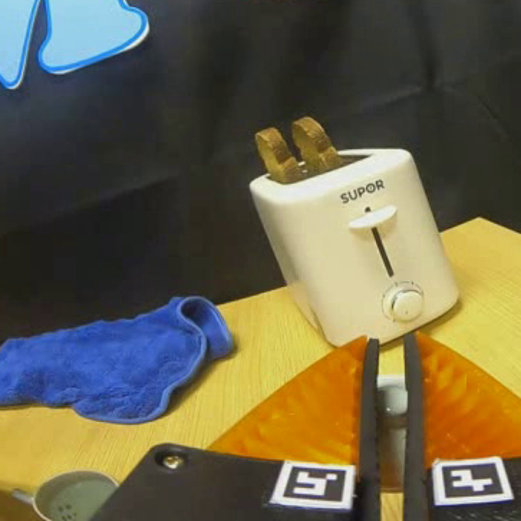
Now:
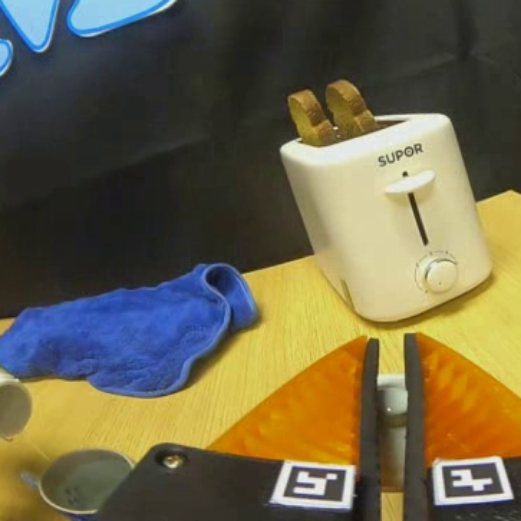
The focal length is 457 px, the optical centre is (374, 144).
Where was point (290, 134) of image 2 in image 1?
[259, 169]
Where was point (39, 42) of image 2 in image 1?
[11, 78]
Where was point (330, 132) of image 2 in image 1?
[297, 168]
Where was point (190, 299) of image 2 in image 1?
[166, 330]
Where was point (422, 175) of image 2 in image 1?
[384, 210]
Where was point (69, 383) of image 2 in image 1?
[54, 411]
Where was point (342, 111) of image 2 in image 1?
[307, 147]
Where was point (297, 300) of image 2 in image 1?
[271, 330]
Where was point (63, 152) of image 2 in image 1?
[39, 187]
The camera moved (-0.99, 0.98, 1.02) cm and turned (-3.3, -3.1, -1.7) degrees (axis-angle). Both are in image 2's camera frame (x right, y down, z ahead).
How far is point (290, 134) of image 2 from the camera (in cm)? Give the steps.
In image 1: (259, 169)
Lens distortion: small
Without the rotation = (259, 169) rotated by (3.3, 3.1, 1.7) degrees = (285, 139)
Shift in x = 285 - 290 = -5 px, too small to triangulate
Estimated depth ≈ 55.4 cm
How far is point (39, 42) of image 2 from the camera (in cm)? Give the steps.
In image 1: (11, 78)
Lens distortion: too large to triangulate
Estimated depth ≈ 44.0 cm
